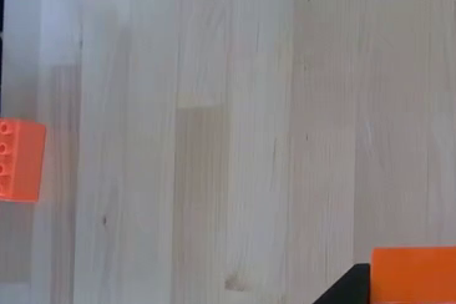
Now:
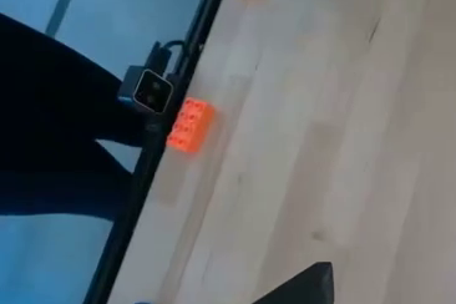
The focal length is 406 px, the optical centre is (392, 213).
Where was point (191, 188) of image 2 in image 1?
[44, 251]
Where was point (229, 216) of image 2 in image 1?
[105, 279]
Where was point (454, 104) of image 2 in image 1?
[385, 18]
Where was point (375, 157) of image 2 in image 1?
[285, 139]
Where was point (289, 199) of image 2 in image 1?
[179, 236]
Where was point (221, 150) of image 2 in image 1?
[68, 184]
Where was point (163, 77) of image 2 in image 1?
out of view
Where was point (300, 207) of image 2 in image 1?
[197, 244]
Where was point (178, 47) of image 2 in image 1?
out of view
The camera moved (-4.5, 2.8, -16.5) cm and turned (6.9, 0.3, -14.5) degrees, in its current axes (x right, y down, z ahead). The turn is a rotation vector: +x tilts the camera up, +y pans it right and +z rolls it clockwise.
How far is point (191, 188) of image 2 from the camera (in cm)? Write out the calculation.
Match in image 1: (44, 251)
Lens distortion: too large to triangulate
Depth by eye ≈ 49.0 cm
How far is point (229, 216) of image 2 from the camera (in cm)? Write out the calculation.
Match in image 1: (105, 279)
Lens distortion: small
Without the rotation = (105, 279) rotated by (-6.9, -0.3, 14.5) degrees = (83, 253)
Shift in x = 83 - 229 = -146 px
Pixels from centre = 83 - 392 = -309 px
Depth = (focal length * move right - pixels from centre * move ahead) / shift = (406 * (-4.5) - (-309) * (-16.5)) / (-146) = (-1827 - 5098.5) / (-146) = -6925.5 / (-146) = 47.4 cm
